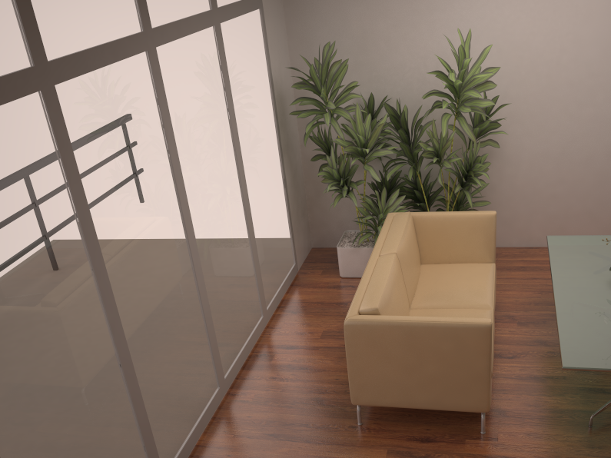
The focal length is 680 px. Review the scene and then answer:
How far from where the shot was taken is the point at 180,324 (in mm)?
4157

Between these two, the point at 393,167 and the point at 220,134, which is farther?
the point at 393,167

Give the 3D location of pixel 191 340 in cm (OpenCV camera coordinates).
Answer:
(-73, 72, 431)

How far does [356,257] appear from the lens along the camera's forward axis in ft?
20.6

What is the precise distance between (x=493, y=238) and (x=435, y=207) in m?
1.31

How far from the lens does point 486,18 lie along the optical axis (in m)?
5.91

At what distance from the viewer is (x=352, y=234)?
6.61m

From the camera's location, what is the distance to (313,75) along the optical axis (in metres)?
5.63

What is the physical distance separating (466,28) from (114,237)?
3.83 m

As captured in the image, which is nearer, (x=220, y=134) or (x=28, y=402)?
(x=28, y=402)

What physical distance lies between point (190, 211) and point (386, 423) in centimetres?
186

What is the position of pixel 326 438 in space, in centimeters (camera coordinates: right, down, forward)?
(13, 134, 424)

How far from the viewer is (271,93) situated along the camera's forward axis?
19.5ft

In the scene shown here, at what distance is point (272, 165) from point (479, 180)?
1761 millimetres

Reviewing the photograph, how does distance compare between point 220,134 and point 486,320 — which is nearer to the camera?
point 486,320

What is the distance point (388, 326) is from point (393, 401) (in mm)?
543

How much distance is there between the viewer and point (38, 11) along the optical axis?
2.99 meters

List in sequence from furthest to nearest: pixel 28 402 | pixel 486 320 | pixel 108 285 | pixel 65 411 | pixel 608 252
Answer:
pixel 608 252, pixel 486 320, pixel 108 285, pixel 65 411, pixel 28 402

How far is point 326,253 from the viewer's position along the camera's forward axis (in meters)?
6.96

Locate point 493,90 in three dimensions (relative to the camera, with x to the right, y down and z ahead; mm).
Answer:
(1642, -1197, 6105)

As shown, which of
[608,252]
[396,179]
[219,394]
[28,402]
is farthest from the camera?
[396,179]

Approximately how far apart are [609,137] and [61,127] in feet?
15.5

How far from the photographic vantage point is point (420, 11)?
19.7ft
